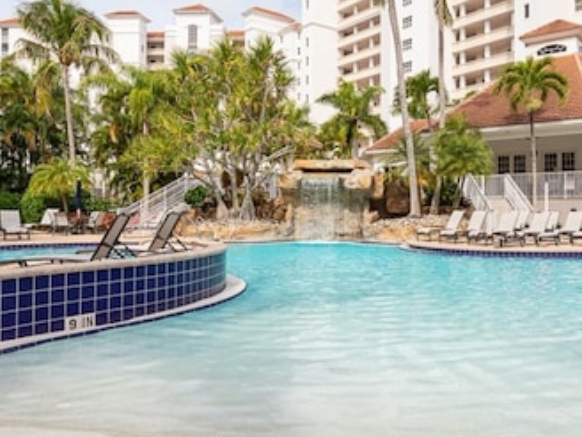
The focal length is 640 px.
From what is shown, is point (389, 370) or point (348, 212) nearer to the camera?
point (389, 370)

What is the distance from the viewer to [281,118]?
27379 mm

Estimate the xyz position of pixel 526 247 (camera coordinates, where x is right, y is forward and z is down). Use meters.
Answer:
(6.71, 17.59, 0.86)

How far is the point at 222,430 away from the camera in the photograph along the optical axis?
463 cm

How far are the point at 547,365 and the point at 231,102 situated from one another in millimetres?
21837

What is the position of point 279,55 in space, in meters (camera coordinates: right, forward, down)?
(-0.45, 27.46, -7.00)

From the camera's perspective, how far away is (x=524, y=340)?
23.3 ft

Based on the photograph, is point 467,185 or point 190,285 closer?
point 190,285

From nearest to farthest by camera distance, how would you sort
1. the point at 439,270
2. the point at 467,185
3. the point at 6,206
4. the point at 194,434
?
the point at 194,434, the point at 439,270, the point at 467,185, the point at 6,206

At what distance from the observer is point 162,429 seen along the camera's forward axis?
186 inches

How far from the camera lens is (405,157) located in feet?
83.7

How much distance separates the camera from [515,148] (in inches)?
1197

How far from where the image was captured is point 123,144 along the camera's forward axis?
1604 inches

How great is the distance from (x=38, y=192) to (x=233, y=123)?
386 inches

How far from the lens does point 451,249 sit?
17981 millimetres

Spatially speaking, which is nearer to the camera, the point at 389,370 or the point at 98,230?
the point at 389,370

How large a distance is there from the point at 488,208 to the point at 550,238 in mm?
4469

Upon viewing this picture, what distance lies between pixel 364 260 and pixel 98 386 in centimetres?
1192

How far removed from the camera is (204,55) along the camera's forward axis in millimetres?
28043

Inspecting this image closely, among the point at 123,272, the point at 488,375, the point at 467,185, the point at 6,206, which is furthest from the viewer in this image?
the point at 6,206

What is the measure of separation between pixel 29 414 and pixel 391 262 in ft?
40.4

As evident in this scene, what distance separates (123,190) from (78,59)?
32.6 ft

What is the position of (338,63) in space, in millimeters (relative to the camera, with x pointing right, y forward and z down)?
(5554, 73934, -18234)
